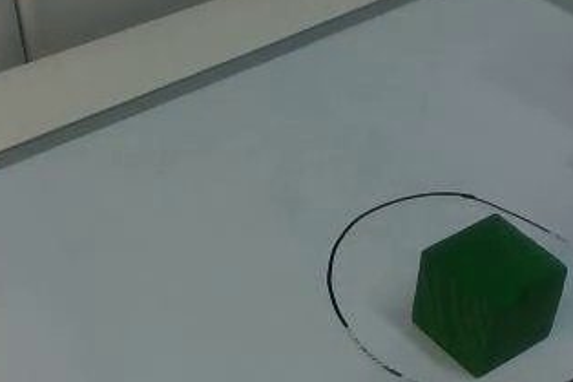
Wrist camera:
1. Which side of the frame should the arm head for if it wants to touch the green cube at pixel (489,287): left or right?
right
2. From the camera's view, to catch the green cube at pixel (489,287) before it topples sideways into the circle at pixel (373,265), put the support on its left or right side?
left
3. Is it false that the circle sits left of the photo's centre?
yes
